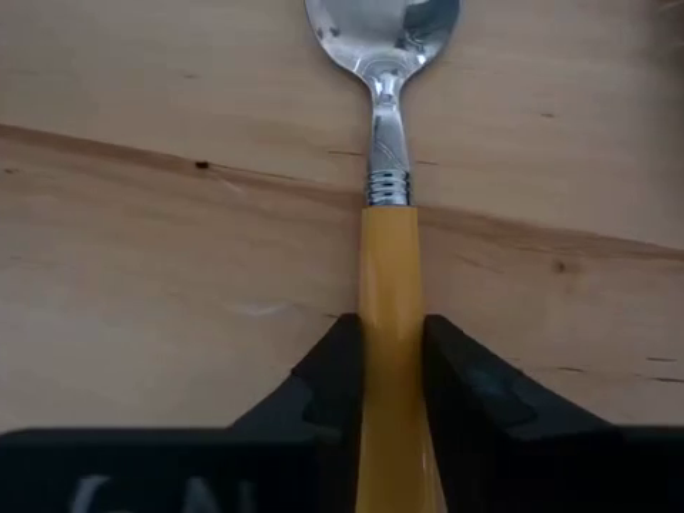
Quick one: the spoon at (388, 214) or point (150, 46), which is farther out from the camera? Tell me briefly.

Point (150, 46).

Q: distance between point (181, 332) and point (423, 190) in m? Tell me briefly.

roughly 0.07m

depth from camera for point (220, 258)
Use m. Tell me briefly.

The camera is 0.12m from point (220, 258).

Point (631, 354): more than 0.04m from the lens or not?

yes

How far does point (329, 210) lie from the point of view of this shot in m? Tell me briefly.

Maybe 0.12m.

